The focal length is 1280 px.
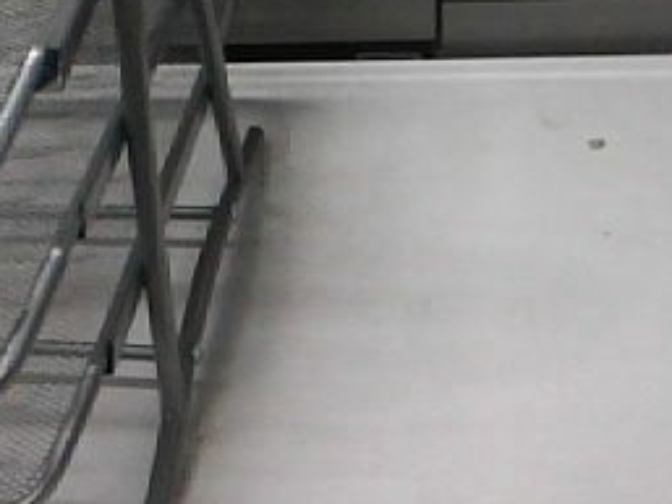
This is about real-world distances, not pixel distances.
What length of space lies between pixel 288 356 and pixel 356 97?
0.677 ft

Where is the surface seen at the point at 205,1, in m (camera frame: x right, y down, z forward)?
(-0.055, -0.106, 0.547)

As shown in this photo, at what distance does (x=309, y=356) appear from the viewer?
1.785ft

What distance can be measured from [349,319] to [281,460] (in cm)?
8.7

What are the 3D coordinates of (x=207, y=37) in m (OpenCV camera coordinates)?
(-0.056, -0.094, 0.569)

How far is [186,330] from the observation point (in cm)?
53.0

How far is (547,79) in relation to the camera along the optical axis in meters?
0.705

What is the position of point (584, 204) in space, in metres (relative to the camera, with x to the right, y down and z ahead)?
(0.117, -0.022, 0.615)

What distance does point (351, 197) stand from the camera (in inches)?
24.92

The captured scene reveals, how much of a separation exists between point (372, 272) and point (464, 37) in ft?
0.659

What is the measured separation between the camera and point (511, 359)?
0.535 metres

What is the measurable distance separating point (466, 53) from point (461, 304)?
219mm

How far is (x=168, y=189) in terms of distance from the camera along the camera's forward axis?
0.518 metres

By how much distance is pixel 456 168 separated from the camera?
2.122ft

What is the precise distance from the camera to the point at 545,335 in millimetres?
546

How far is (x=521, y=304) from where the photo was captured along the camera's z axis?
0.562m

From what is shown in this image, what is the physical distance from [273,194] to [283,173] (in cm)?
1.8

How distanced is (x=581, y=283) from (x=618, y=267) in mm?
20
